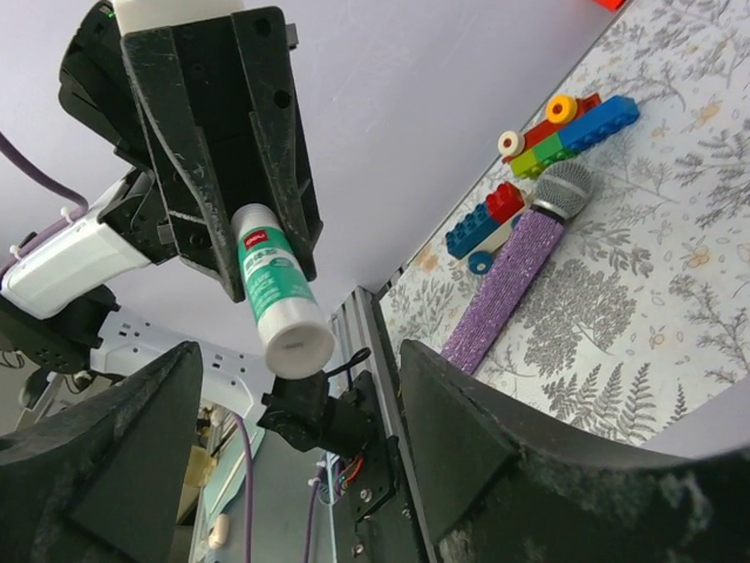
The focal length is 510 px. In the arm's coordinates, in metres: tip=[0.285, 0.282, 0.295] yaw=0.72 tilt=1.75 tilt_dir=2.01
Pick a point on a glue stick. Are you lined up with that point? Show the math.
Glue stick: at (299, 340)
Spot straight below the gripper: (299, 349)
Offset right in the picture ≈ 0.008 m
Offset up in the picture ≈ -0.010 m
Picture right, in the arm's axes = (cos(yaw), sin(yaw)) = (cos(0.72), sin(0.72)) = (0.752, 0.659)
Picture up, in the arm's axes = (-sin(yaw), cos(yaw)) = (-0.659, 0.752)
Move = offset right * picture right + offset up * picture up = 0.008 * (0.752, 0.659) + (-0.010) * (-0.659, 0.752) = (0.013, -0.002) m
Goal = tip + move = (0.285, 0.282) + (0.013, -0.002) = (0.298, 0.280) m
Length of the move = sqrt(0.013^2 + (-0.002)^2) = 0.013 m
Lined up (within 0.02 m)? 0.013 < 0.02, so yes
